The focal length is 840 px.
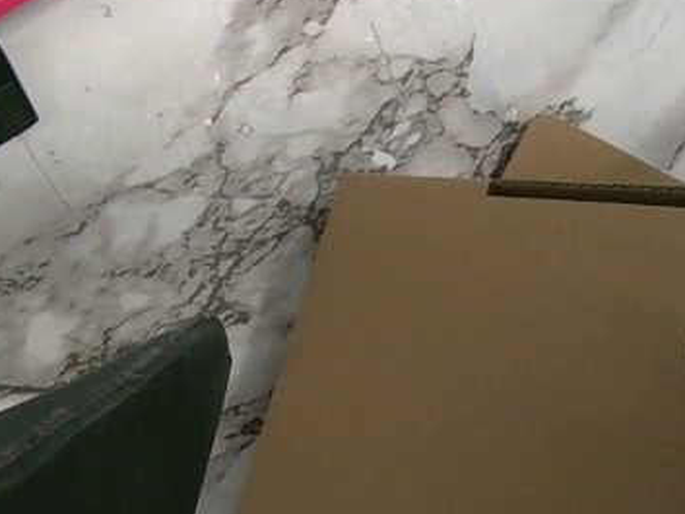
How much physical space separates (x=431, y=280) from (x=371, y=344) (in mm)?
22

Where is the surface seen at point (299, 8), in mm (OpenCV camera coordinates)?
(-12, -78, 268)

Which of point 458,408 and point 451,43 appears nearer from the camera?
point 458,408

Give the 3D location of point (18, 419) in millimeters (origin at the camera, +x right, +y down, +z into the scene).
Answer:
(-36, 18, 104)

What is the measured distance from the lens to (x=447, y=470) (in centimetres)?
17.9

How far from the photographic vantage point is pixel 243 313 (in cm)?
26.1

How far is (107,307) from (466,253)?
0.107 meters

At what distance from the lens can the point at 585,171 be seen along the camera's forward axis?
0.290 meters

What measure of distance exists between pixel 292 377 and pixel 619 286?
92mm

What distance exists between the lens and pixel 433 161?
0.286 metres

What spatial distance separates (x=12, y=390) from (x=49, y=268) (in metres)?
0.033

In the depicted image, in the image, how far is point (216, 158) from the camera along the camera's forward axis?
25.8 cm

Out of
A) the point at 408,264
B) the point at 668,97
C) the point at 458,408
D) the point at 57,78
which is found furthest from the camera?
the point at 668,97

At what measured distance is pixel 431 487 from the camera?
0.591ft

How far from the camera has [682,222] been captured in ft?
0.515

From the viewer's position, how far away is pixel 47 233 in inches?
9.46

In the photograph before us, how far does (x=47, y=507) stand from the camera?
0.317ft

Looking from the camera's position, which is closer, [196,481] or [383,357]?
[196,481]

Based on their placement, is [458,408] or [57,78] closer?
[458,408]

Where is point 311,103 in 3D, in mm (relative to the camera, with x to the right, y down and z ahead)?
(-9, -48, 269)

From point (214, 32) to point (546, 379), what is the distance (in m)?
0.150

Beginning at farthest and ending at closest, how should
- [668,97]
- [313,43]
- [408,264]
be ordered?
[668,97] → [313,43] → [408,264]

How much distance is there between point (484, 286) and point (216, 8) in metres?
0.127
